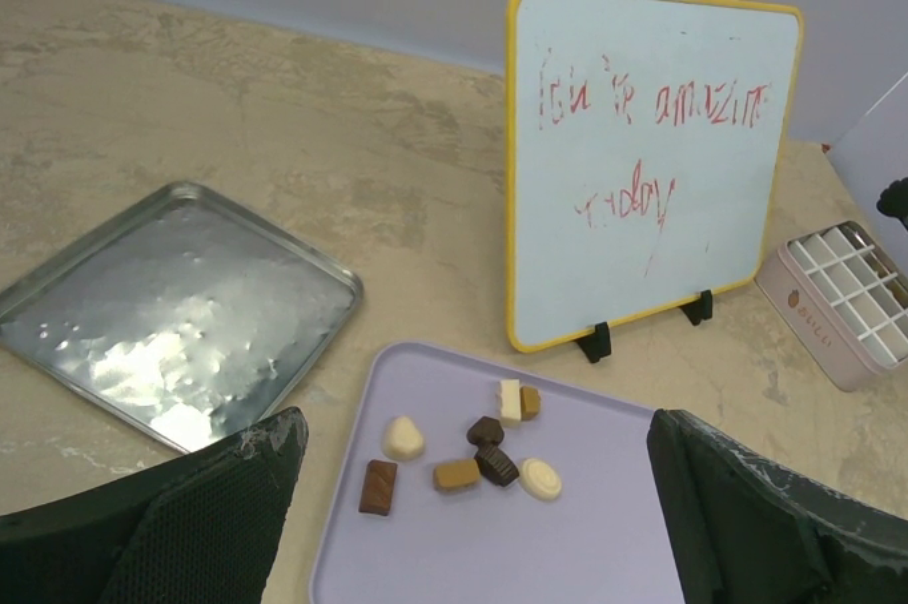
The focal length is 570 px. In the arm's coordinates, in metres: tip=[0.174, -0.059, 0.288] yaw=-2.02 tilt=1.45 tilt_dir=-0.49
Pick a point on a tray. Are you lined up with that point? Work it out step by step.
Tray: at (180, 315)
Where the gripper would land if it went straight down: (359, 601)
Error right in the image: about -0.160 m
Error up in the image: about 0.179 m
Image right, in the arm's axes = (cos(yaw), sin(yaw)) = (cos(-2.02), sin(-2.02)) = (-0.434, -0.901)
Image up, in the arm's axes = (-sin(yaw), cos(yaw)) = (0.901, -0.434)
Move = error right * image right + error up * image up = -0.160 * (-0.434, -0.901) + 0.179 * (0.901, -0.434) = (0.231, 0.066) m
Target = tip + move = (0.174, -0.059) + (0.231, 0.066) = (0.405, 0.007) m
Distance to move = sqrt(0.231^2 + 0.066^2) = 0.240 m
Lined up (within 0.02 m)? 0.240 >= 0.02, so no
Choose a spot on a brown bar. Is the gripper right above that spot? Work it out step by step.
Brown bar: at (376, 499)
Where the gripper would land if it went straight down: (359, 601)
Error right in the image: about 0.000 m
Error up in the image: about 0.061 m
Image right, in the arm's axes = (cos(yaw), sin(yaw)) = (cos(-2.02), sin(-2.02)) = (-0.434, -0.901)
Image up, in the arm's axes = (-sin(yaw), cos(yaw)) = (0.901, -0.434)
Move = error right * image right + error up * image up = 0.000 * (-0.434, -0.901) + 0.061 * (0.901, -0.434) = (0.055, -0.026) m
Target = tip + move = (0.174, -0.059) + (0.055, -0.026) = (0.229, -0.085) m
Distance to move = sqrt(0.055^2 + (-0.026)^2) = 0.061 m
Lined up (within 0.02 m)? 0.061 >= 0.02, so no
